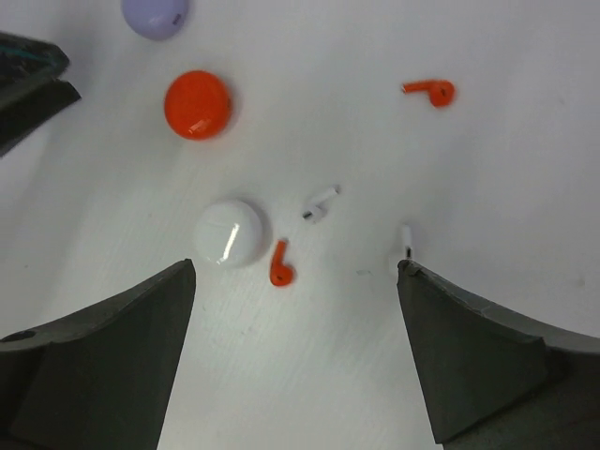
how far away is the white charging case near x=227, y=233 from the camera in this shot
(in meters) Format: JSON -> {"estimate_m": 0.244}
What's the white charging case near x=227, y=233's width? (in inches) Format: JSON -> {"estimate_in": 1.8}
